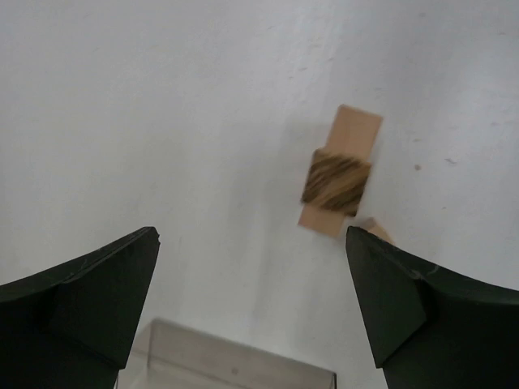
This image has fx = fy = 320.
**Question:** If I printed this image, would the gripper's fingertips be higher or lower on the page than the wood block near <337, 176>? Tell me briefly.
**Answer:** In the image, the gripper's fingertips appear lower than the wood block near <337, 176>.

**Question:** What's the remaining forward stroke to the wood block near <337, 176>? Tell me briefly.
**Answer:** Still 3.0 cm.

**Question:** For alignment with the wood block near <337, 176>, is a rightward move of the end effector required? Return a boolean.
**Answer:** true

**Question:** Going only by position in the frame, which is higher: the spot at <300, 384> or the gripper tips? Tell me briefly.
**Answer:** In the frame, the gripper tips appear higher than the spot at <300, 384>.

